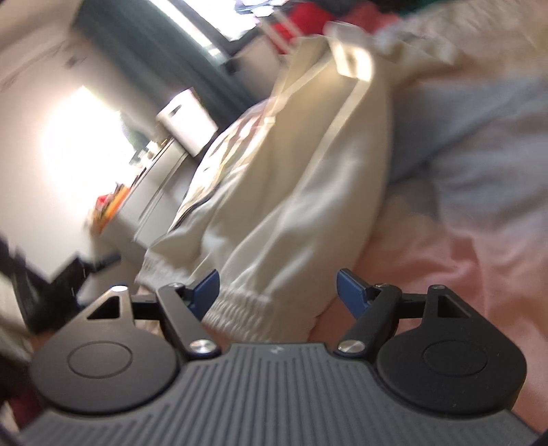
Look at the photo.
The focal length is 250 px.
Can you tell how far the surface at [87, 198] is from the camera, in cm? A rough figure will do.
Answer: That's 137 cm.
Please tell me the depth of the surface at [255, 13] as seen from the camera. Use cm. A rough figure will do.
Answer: I'd say 88 cm.
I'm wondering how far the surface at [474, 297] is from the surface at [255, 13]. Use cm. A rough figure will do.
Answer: Somewhere around 124 cm.
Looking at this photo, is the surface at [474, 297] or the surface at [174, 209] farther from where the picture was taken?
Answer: The surface at [174, 209] is further away.
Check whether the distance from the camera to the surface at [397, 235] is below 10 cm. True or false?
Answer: false
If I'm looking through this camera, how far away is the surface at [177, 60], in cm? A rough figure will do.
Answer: It's 151 cm away.
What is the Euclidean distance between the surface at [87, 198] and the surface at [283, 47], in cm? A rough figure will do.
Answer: Close to 152 cm.
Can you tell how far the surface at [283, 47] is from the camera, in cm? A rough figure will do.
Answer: Estimated at 100 cm.
